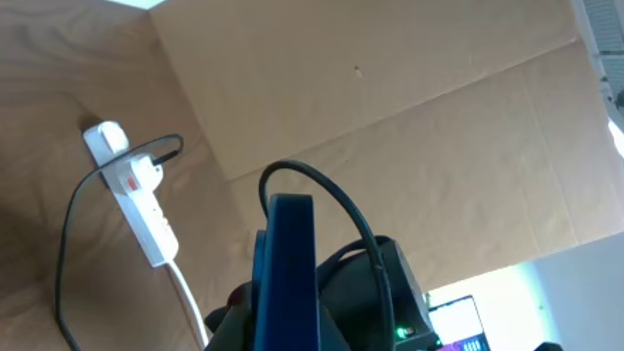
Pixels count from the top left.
Comparing point (x=372, y=142) with point (x=623, y=255), the object at greater depth is point (x=623, y=255).
Relative to the camera, point (x=0, y=105) sits at a depth of 0.45 m.
Of the two, point (x=85, y=265) and point (x=599, y=115), the farther is point (x=599, y=115).
